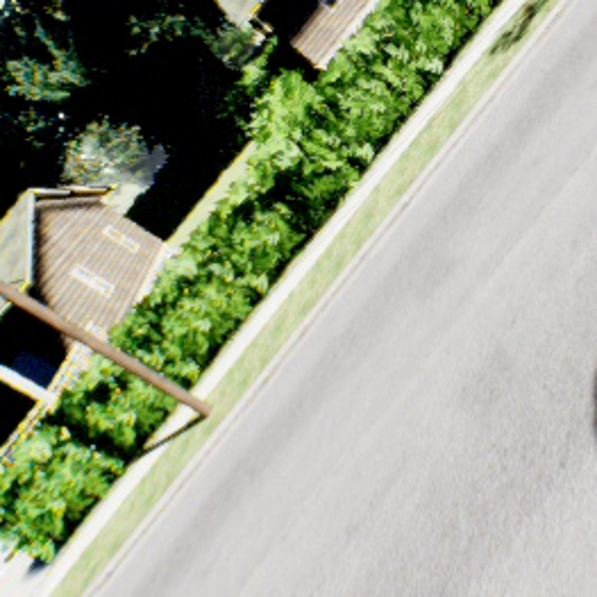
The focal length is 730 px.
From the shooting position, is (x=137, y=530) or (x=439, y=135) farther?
(x=137, y=530)

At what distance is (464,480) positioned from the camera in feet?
21.8

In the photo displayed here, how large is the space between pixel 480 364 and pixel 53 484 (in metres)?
13.3

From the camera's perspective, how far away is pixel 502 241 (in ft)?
27.5

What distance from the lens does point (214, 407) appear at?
14.9 metres

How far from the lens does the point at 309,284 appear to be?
14.2m

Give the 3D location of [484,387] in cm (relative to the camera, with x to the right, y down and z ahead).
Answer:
(181, 83, 711)

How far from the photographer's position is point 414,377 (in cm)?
853

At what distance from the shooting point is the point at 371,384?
9483 millimetres

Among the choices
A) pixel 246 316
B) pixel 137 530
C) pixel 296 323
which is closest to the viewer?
pixel 296 323

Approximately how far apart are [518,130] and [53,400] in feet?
55.3

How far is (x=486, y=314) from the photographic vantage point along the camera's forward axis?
7.82m

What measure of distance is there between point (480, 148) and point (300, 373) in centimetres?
447

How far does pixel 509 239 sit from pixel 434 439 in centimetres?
241

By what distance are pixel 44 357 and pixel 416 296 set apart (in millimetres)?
20691

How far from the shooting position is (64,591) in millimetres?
16340

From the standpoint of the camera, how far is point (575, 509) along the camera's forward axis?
17.3 feet

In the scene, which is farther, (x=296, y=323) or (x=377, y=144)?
(x=377, y=144)

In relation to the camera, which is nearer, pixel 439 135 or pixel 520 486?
pixel 520 486

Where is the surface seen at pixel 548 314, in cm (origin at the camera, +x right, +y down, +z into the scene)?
(236, 16, 676)

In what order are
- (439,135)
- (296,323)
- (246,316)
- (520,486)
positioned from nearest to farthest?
(520,486) → (439,135) → (296,323) → (246,316)

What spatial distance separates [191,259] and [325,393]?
693 centimetres

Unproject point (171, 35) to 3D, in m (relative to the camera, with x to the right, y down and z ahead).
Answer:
(-7.11, -14.86, 41.04)
